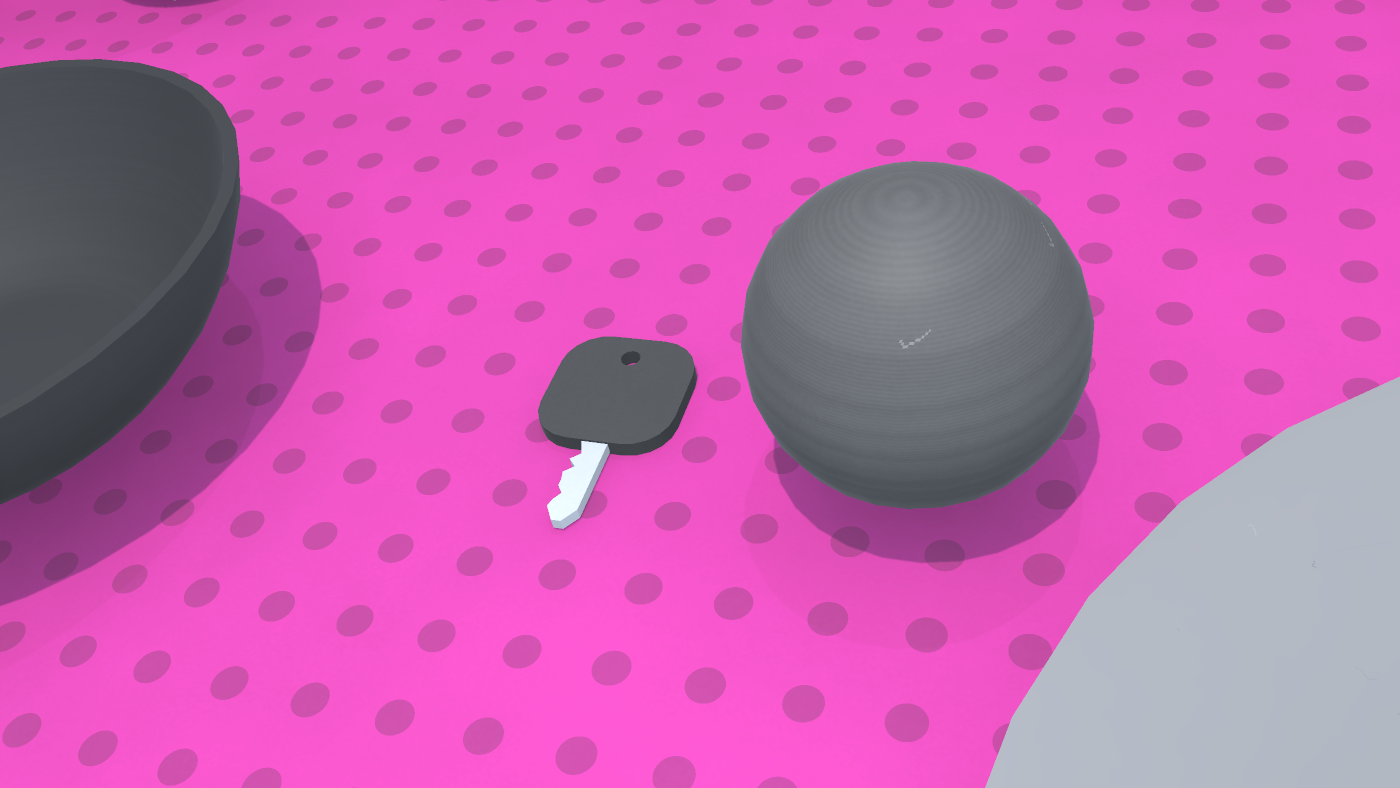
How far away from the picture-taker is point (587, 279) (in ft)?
0.95

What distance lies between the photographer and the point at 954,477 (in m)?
0.20

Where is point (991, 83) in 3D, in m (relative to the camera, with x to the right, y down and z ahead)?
(0.069, -0.074, 0.318)

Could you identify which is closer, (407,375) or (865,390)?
(865,390)

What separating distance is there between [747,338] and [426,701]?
79 millimetres

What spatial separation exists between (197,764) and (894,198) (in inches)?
5.63

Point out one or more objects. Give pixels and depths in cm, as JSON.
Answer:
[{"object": "ball", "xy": [917, 334], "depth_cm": 19.2}]

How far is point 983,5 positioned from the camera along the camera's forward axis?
34.3 centimetres

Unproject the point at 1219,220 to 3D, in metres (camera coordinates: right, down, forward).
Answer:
(0.105, -0.035, 0.271)

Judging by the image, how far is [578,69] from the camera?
13.84 inches

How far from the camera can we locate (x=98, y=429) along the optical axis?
24.6cm

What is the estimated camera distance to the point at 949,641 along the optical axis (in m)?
0.21

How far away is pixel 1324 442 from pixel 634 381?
0.12m

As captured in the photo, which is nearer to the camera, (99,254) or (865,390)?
(865,390)

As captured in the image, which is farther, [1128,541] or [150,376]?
[150,376]

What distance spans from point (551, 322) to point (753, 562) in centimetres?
8.0

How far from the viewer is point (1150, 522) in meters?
0.22

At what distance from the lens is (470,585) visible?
0.769 feet
